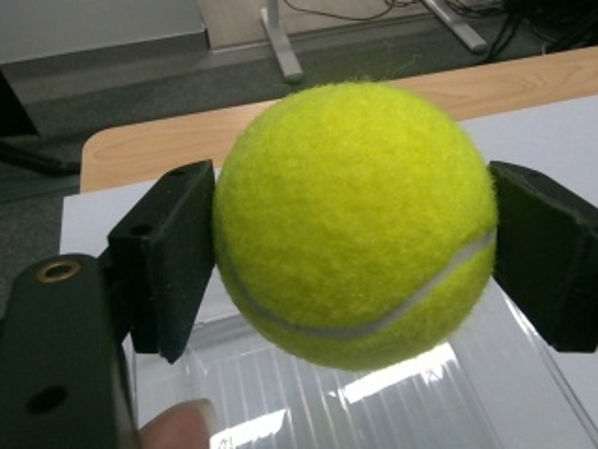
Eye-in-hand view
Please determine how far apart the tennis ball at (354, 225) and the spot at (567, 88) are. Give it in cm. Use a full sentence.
Taking depth into account, the tennis ball at (354, 225) and the spot at (567, 88) are 48.2 cm apart.
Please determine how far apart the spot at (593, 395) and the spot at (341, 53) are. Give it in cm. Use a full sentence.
Taking depth into account, the spot at (593, 395) and the spot at (341, 53) are 169.2 cm apart.
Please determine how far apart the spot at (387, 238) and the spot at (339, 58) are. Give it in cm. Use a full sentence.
Taking depth into account, the spot at (387, 238) and the spot at (339, 58) are 175.5 cm apart.
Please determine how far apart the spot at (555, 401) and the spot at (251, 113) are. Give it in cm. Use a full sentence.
Taking depth into account, the spot at (555, 401) and the spot at (251, 113) are 33.8 cm apart.
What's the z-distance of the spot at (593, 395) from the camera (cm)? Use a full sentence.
The distance from the camera to the spot at (593, 395) comes out to 21.4 cm.
